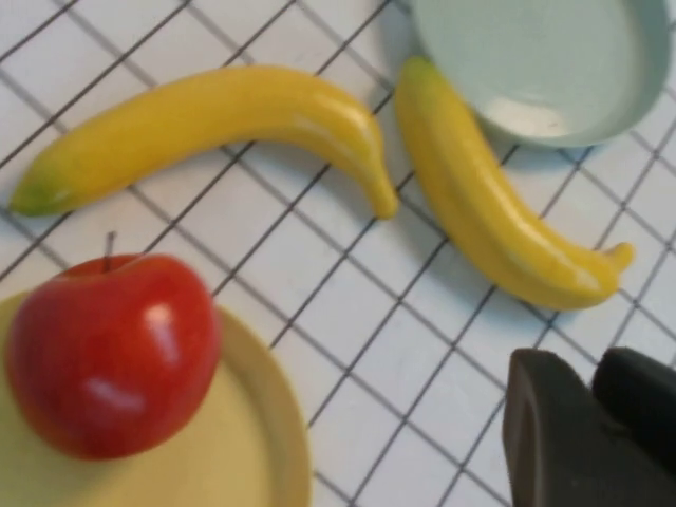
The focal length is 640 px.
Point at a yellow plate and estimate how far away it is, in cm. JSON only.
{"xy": [240, 454], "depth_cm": 30.7}
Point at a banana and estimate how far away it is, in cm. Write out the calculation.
Position in the image: (552, 274)
Edges: (396, 113), (602, 300)
Size in pixels = √((602 - 396)² + (300 - 113)²) = 278 px
Physical size ≈ 15.4 cm
Distance = focal length · physical size / size in pixels = 640 · 15.4 / 278 = 35.5 cm
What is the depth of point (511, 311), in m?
0.369
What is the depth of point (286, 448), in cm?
30.8
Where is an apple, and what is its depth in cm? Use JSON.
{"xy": [113, 345], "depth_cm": 23.3}
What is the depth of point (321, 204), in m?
0.355
